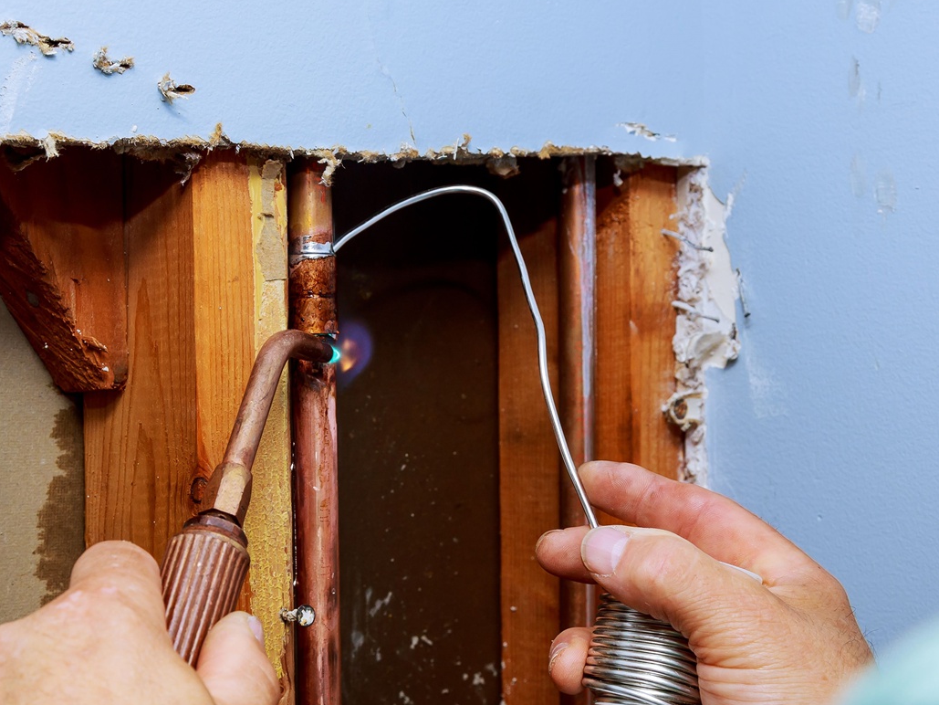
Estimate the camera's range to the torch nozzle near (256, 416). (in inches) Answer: Roughly 14.6 inches.
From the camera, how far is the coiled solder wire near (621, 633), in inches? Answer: Roughly 16.2 inches.
